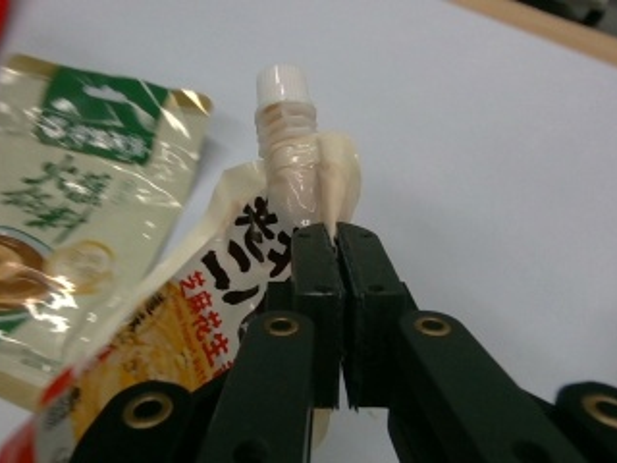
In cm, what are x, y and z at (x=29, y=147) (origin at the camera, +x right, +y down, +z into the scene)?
(-16.0, -4.8, 23.4)

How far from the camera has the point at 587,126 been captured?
0.934ft

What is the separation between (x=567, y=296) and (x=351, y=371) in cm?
17.6

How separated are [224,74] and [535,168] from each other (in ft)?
0.701

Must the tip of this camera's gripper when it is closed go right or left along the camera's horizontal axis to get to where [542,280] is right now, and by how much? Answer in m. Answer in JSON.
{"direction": "right", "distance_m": 0.113}

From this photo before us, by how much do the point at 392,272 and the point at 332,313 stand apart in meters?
0.015

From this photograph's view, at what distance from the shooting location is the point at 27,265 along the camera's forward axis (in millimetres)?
182

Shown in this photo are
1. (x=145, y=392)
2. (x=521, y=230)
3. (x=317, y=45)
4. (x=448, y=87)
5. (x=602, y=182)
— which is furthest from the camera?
(x=317, y=45)

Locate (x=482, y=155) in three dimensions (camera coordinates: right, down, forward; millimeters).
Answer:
(108, -47, 262)

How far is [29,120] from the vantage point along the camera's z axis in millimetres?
236

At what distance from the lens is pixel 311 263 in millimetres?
88

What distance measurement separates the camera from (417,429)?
0.067m

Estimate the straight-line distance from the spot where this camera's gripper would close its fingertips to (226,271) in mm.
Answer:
39

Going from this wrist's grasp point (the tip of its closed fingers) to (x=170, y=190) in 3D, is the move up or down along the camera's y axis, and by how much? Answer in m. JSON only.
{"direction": "up", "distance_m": 0.029}

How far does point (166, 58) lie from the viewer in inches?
11.83

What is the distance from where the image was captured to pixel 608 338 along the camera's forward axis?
0.199m

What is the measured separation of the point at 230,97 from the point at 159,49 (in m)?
0.079

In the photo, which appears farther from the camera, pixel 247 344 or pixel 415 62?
pixel 415 62

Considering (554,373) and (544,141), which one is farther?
(544,141)

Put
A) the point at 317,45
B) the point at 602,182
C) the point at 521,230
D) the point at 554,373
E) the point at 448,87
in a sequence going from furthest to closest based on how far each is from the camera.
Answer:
the point at 317,45 → the point at 448,87 → the point at 602,182 → the point at 521,230 → the point at 554,373

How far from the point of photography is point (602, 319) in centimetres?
20.4

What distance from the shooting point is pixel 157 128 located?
9.18 inches

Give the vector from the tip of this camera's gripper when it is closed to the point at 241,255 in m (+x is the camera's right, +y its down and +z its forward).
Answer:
(-0.026, 0.001, 0.019)

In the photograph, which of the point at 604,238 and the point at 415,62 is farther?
the point at 415,62

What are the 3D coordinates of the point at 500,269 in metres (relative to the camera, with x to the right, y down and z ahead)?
(0.097, 0.019, 0.216)

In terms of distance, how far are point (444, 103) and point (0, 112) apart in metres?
0.278

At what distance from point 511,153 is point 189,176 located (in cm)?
19.7
